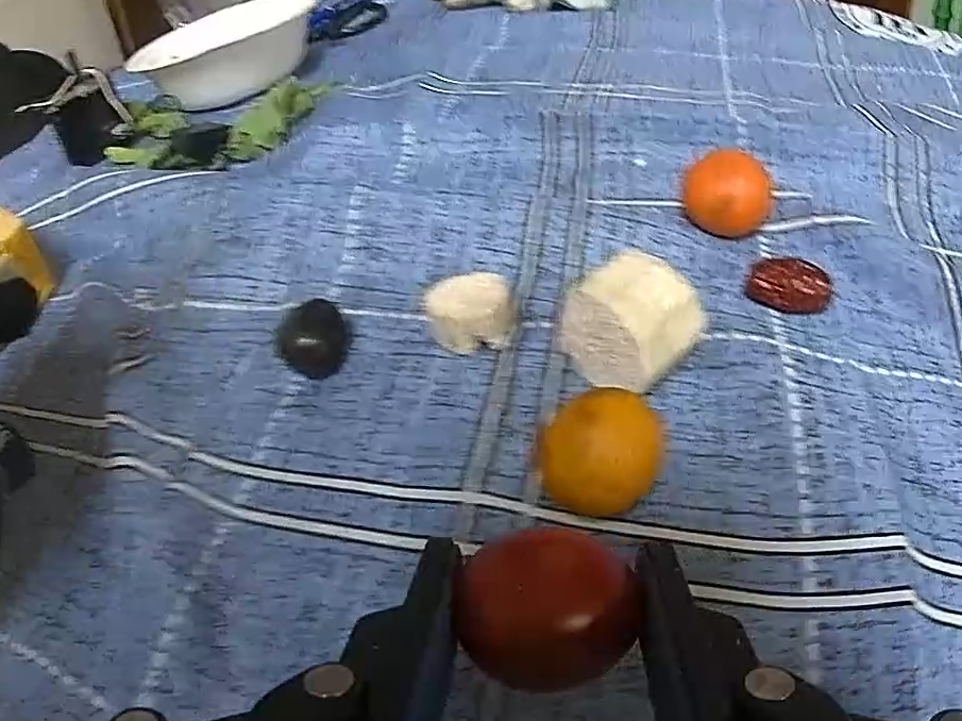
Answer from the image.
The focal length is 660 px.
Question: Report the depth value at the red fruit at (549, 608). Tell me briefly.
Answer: Roughly 98 mm from the viewpoint.

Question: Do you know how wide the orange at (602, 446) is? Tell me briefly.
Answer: Somewhere near 29 mm.

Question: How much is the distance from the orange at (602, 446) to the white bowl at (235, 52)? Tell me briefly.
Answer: Close to 381 mm.

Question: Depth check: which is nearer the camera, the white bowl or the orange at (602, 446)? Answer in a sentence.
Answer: The orange is nearer the lens.

